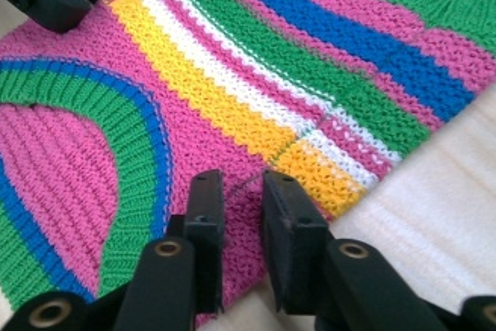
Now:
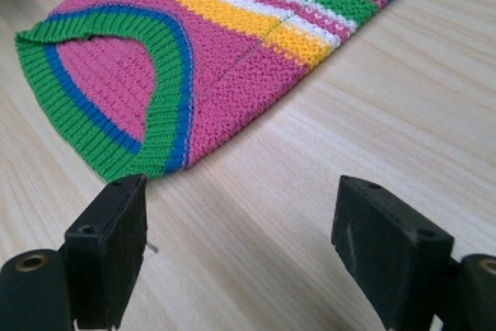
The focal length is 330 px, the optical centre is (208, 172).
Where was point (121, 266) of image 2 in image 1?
on the gripper
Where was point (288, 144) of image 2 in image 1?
hidden
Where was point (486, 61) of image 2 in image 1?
out of view
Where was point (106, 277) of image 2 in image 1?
on the gripper
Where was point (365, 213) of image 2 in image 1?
on the gripper
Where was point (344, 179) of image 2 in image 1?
out of view
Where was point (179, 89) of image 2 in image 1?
[149, 224]
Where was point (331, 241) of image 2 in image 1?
out of view
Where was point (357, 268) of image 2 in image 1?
on the gripper
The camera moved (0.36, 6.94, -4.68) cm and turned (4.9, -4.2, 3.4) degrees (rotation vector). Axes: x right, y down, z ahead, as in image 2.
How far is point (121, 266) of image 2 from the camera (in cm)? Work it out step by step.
In image 1: it moves with the camera, so can't triangulate
Depth by eye: about 7.6 cm
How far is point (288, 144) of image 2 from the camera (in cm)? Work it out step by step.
In image 1: hidden, so can't triangulate
Depth by eye: about 14.1 cm
